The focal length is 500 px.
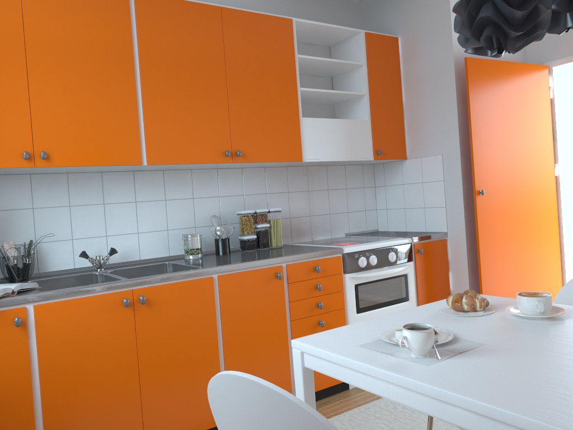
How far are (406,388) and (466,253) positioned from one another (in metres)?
2.53

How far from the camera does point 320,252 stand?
2.87m

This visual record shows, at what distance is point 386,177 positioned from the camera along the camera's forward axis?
395 cm

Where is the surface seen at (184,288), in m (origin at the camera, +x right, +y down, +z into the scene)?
(-0.42, 0.38, 2.40)

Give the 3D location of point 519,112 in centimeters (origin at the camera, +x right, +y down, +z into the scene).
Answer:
(176, -69, 352)

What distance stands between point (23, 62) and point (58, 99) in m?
0.22

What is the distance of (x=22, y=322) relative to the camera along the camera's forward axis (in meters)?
2.01

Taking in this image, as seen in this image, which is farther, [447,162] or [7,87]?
[447,162]

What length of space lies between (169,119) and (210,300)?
3.31 ft

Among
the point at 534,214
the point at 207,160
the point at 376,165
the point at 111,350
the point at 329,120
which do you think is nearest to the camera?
the point at 111,350

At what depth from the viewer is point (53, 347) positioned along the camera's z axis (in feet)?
6.81

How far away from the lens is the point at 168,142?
2707 millimetres

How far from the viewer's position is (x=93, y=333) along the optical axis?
216cm

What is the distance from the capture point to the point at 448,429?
7.87ft

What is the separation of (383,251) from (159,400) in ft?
5.26

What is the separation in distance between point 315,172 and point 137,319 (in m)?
1.90

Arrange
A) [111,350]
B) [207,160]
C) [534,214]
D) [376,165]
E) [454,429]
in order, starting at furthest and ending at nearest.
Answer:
1. [376,165]
2. [534,214]
3. [207,160]
4. [454,429]
5. [111,350]

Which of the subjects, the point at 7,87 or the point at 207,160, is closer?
the point at 7,87

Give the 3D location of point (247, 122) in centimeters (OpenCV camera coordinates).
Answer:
(-15, -52, 299)

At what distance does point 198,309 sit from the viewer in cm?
244

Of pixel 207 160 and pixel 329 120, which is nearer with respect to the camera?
pixel 207 160

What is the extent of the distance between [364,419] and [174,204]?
1644 millimetres

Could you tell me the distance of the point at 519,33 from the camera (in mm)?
889
